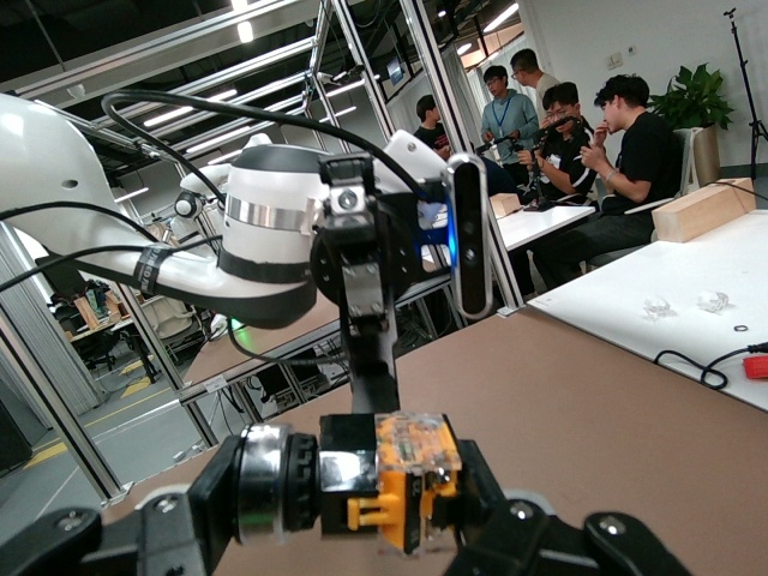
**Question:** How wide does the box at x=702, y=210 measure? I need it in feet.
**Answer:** 0.4 feet

